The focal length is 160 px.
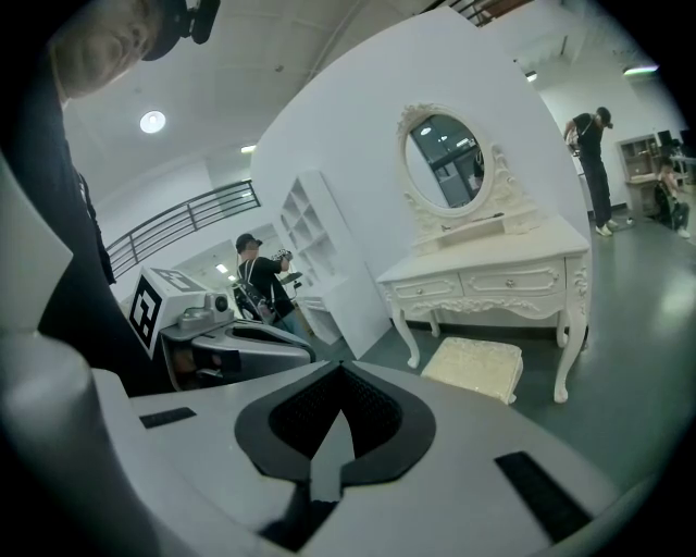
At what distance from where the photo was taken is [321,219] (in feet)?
5.014

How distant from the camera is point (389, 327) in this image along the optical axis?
177.5cm

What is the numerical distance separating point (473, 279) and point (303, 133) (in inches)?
78.84

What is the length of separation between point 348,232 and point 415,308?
3.493 feet

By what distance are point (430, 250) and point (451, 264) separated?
36.0 centimetres

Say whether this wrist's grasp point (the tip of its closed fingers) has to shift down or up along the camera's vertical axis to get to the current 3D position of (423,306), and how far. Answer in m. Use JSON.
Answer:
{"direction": "down", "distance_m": 0.106}

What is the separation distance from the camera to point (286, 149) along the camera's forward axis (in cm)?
174.9

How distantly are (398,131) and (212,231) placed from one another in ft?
12.381

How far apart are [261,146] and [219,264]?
2561mm

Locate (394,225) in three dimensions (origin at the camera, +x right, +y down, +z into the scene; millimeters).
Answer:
(344, -379, 1217)

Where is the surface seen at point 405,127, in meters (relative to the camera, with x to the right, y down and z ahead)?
(0.336, -0.888, 0.777)

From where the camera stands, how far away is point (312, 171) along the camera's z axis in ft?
4.969

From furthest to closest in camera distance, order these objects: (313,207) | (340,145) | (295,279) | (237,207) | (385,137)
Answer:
1. (237,207)
2. (295,279)
3. (313,207)
4. (340,145)
5. (385,137)

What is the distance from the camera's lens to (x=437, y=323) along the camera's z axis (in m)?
1.287

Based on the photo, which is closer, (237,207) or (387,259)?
(387,259)

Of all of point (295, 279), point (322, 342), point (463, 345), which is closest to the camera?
point (463, 345)

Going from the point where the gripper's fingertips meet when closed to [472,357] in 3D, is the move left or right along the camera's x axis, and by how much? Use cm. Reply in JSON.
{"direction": "right", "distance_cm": 55.2}

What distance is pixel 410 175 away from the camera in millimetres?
944

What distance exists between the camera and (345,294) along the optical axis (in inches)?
60.99

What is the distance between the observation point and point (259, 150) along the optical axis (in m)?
2.356

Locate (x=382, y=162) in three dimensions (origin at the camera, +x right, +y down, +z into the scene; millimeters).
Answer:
(233, -793, 1028)

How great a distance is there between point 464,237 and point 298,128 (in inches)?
76.98

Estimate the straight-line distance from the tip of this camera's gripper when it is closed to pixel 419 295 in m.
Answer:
0.786

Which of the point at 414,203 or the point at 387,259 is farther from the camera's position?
the point at 387,259

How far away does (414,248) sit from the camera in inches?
41.92

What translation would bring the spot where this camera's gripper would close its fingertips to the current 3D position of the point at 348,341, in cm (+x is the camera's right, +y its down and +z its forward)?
(0.2, 57.0, 141.1)

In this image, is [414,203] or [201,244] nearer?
[414,203]
